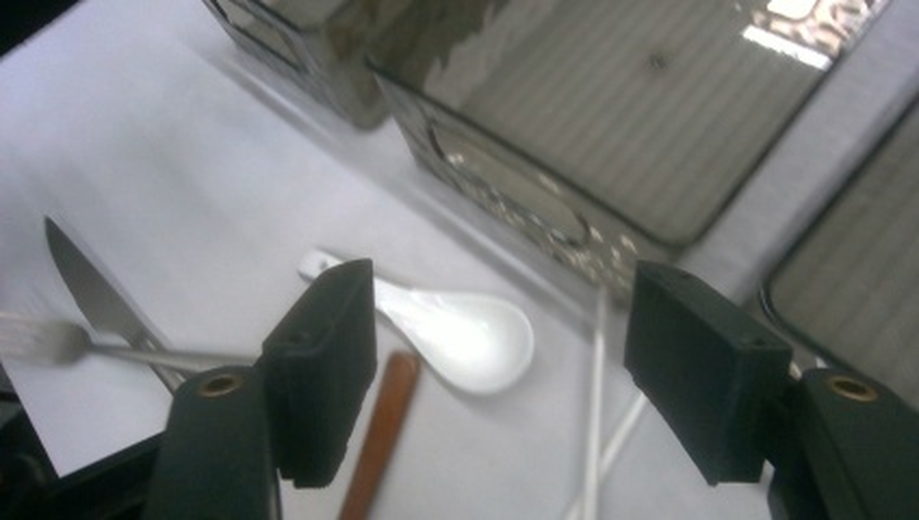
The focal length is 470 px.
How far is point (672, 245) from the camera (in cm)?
14.6
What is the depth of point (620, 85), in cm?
26.0
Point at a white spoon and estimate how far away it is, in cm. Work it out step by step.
Position in the image: (467, 330)
Edge pixels: (444, 377), (457, 294)
Size in the image = sqrt((457 - 444)^2 + (377 - 294)^2) = 84 px
True size: about 3.9 cm
Distance from the camera = focal length * true size / size in the image = 470 * 3.9 / 84 = 21.8 cm
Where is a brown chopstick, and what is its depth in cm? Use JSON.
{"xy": [404, 365], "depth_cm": 21.7}
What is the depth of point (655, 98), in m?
0.253
